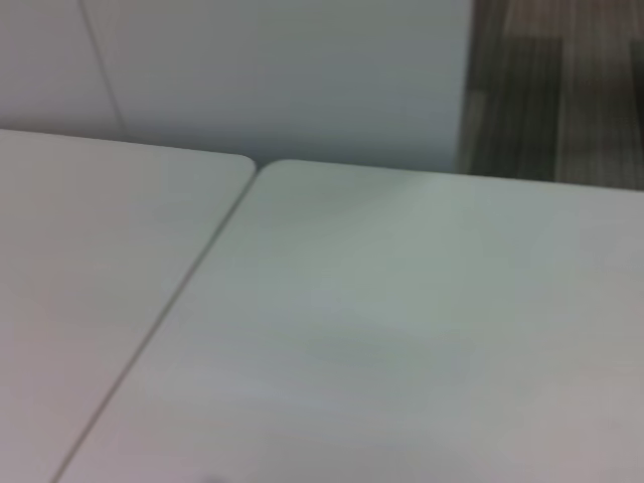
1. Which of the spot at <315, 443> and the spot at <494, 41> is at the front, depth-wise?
That's the spot at <315, 443>.
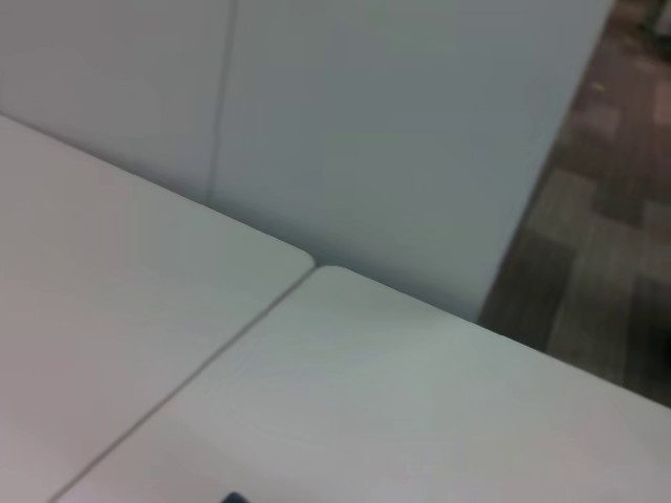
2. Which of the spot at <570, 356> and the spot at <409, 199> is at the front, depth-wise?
That's the spot at <409, 199>.
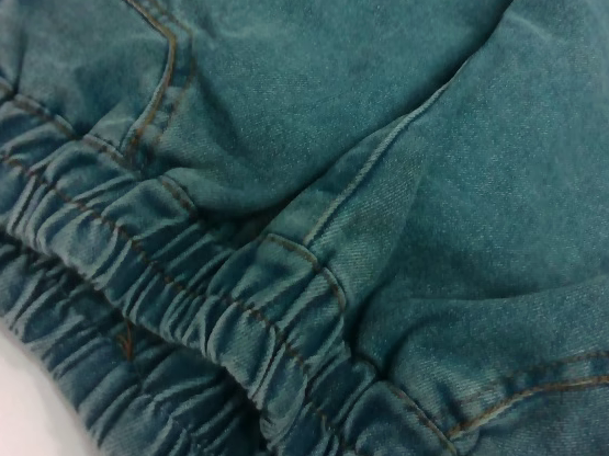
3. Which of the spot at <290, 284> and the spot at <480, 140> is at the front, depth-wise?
That's the spot at <290, 284>.
